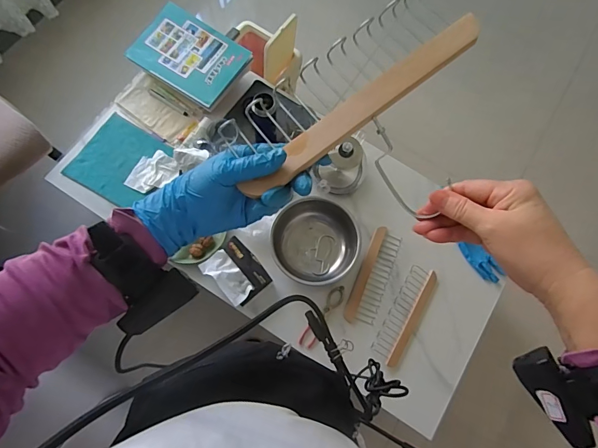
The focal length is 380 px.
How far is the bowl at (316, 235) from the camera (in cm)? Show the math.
Endpoints: (270, 241), (361, 241)
True size ≈ 23.4 cm
Apparent size = 361 - 270 = 91 px
Depth = focal length · true size / apparent size = 380 · 23.4 / 91 = 97.7 cm
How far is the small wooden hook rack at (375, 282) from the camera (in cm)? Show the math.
Endpoints: (387, 228), (351, 323)
True size ≈ 26.9 cm
Apparent size = √((387 - 351)² + (323 - 228)²) = 102 px
Depth = focal length · true size / apparent size = 380 · 26.9 / 102 = 100.2 cm
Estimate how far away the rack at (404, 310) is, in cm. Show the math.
Endpoints: (431, 270), (382, 363)
True size ≈ 27.0 cm
Apparent size = √((431 - 382)² + (363 - 270)²) = 105 px
Depth = focal length · true size / apparent size = 380 · 27.0 / 105 = 97.7 cm
